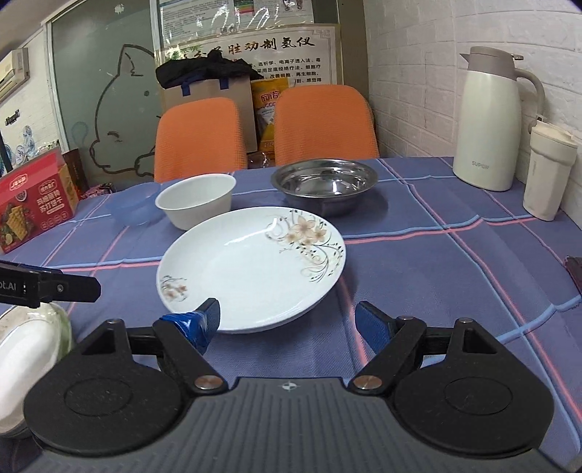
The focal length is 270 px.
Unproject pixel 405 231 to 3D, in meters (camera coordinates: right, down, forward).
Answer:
(0.137, -0.008, 0.306)

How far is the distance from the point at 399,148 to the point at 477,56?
0.71m

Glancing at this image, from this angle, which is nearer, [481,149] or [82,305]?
[82,305]

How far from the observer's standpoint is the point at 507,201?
346 millimetres

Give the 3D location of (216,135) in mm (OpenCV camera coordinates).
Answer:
(-259, -351, 865)

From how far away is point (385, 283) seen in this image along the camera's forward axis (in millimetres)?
238

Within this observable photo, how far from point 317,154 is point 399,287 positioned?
2.517ft

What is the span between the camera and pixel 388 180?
0.43 meters

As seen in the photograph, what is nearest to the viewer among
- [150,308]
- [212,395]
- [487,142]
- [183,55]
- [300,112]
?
[212,395]

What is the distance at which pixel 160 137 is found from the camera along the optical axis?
87.8cm

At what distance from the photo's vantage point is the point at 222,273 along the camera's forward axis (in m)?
0.27

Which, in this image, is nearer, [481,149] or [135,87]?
[481,149]

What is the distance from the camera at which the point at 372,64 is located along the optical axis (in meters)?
1.09

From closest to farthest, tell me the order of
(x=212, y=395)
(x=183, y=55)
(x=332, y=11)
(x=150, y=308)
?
(x=212, y=395)
(x=150, y=308)
(x=332, y=11)
(x=183, y=55)

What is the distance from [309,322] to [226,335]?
0.07 m

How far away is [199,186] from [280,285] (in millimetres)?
231

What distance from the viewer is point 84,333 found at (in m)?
0.20

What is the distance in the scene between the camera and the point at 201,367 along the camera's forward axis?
2.43 inches

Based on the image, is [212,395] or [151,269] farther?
[151,269]

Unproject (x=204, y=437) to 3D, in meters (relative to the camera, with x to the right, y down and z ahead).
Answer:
(-0.016, 0.037, 0.038)

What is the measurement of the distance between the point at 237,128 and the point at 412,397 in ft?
3.02

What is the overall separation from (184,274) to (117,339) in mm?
193

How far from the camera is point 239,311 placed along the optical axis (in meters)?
0.22
